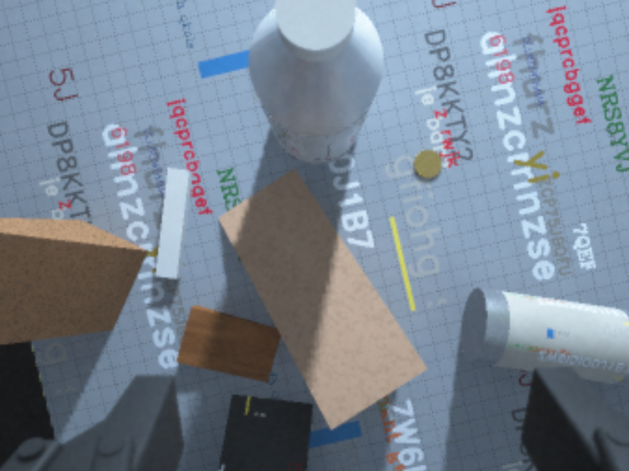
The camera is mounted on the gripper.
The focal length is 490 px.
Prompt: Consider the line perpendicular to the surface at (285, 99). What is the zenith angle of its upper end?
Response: 63°.

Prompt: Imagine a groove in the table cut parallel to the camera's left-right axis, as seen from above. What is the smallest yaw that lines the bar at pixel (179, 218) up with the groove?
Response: 83°.

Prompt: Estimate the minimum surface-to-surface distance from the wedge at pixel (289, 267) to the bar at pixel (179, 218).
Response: 0.9 in.

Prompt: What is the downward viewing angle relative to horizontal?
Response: 89°.

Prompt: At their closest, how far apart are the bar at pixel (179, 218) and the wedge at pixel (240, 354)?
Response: 0.9 in.

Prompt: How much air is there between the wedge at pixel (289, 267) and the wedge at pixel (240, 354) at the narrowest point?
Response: 0.2 in.

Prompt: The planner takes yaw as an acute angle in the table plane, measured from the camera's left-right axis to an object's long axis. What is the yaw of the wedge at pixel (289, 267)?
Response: 57°.

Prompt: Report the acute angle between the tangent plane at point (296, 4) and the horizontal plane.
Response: 0°.

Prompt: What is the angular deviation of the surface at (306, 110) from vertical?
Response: 27°.

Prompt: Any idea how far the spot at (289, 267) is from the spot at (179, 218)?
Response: 3.6 in.

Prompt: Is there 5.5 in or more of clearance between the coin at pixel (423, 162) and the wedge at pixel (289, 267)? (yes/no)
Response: No.

